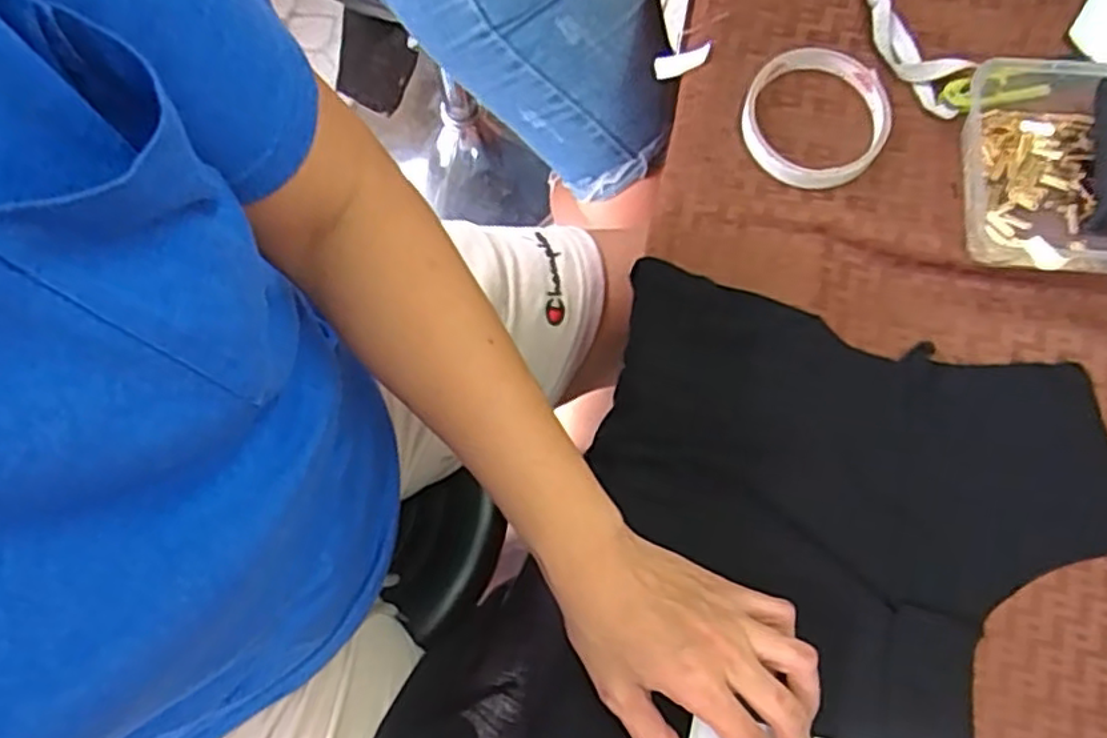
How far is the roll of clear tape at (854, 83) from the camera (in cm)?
44.6
